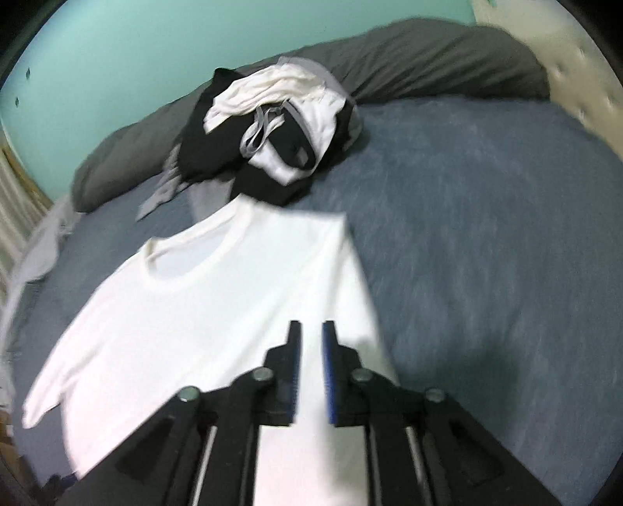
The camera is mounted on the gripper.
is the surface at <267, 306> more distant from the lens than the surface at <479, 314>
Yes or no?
Yes.

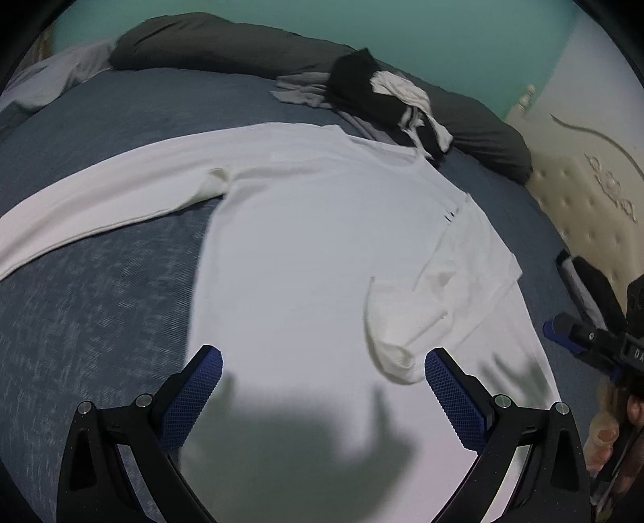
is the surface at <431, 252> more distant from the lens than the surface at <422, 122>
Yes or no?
No.

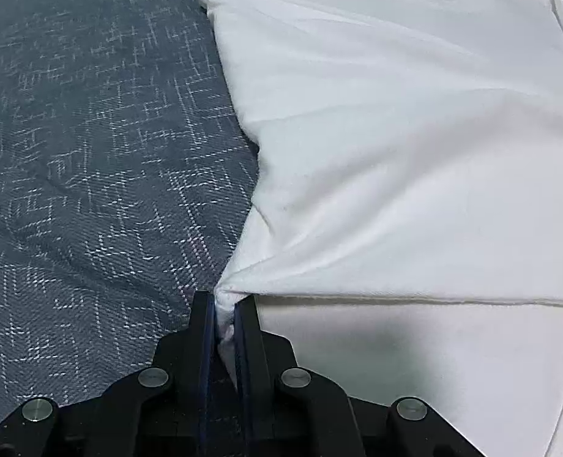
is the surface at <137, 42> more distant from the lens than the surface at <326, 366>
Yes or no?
Yes.

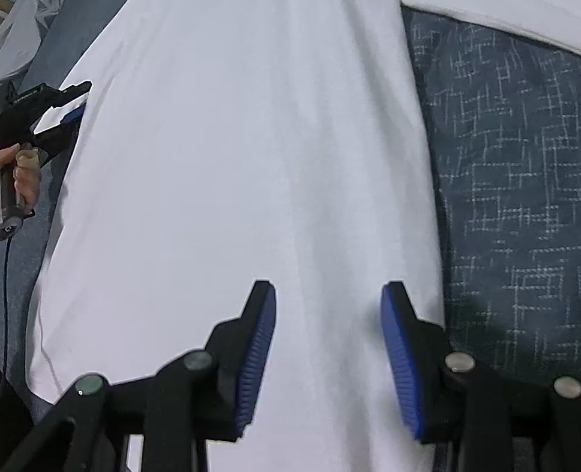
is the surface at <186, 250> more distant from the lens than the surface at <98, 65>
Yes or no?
No.

